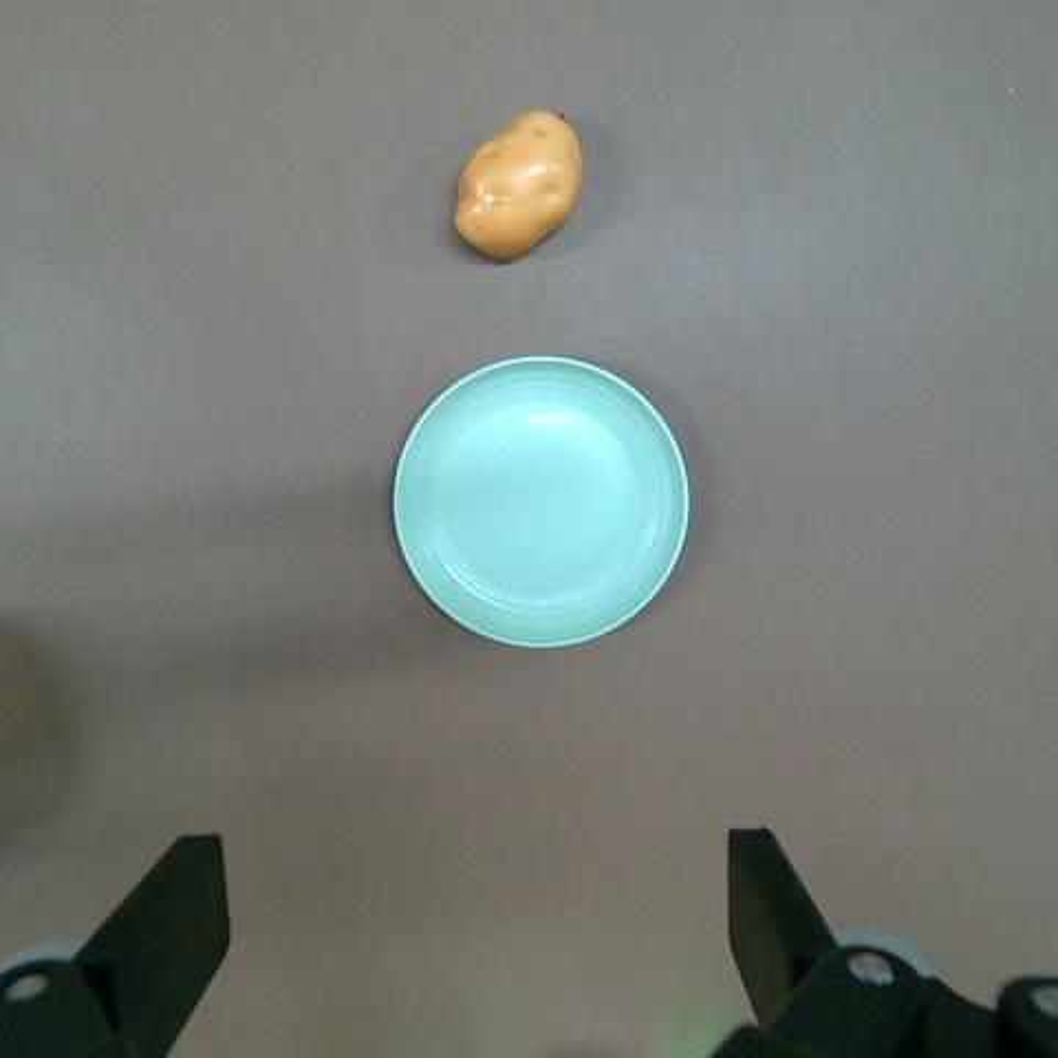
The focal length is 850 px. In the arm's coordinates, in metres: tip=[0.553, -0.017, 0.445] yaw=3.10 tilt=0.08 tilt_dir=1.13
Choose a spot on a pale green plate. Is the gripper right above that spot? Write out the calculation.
Pale green plate: at (538, 501)
Spot straight below the gripper: (546, 481)
Offset right in the picture ≈ -0.006 m
Offset up in the picture ≈ -0.014 m
Picture right, in the arm's axes = (cos(yaw), sin(yaw)) = (cos(3.10), sin(3.10)) = (-0.999, 0.042)
Picture up, in the arm's axes = (-sin(yaw), cos(yaw)) = (-0.042, -0.999)
Move = offset right × picture right + offset up × picture up = -0.006 × (-0.999, 0.042) + (-0.014) × (-0.042, -0.999) = (0.007, 0.014) m
Target = tip + move = (0.553, -0.017) + (0.007, 0.014) = (0.560, -0.003) m
Distance to move = √(0.007² + 0.014²) = 0.016 m
Lined up (within 0.02 m)? 0.016 < 0.02, so yes
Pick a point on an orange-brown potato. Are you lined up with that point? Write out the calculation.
Orange-brown potato: at (523, 184)
Spot straight below the gripper: (546, 481)
Offset right in the picture ≈ -0.009 m
Offset up in the picture ≈ 0.185 m
Picture right, in the arm's axes = (cos(yaw), sin(yaw)) = (cos(3.10), sin(3.10)) = (-0.999, 0.042)
Picture up, in the arm's axes = (-sin(yaw), cos(yaw)) = (-0.042, -0.999)
Move = offset right × picture right + offset up × picture up = -0.009 × (-0.999, 0.042) + 0.185 × (-0.042, -0.999) = (0.001, -0.185) m
Target = tip + move = (0.553, -0.017) + (0.001, -0.185) = (0.554, -0.202) m
Distance to move = √(0.001² + (-0.185)²) = 0.185 m
Lined up (within 0.02 m)? 0.185 ≥ 0.02, so no
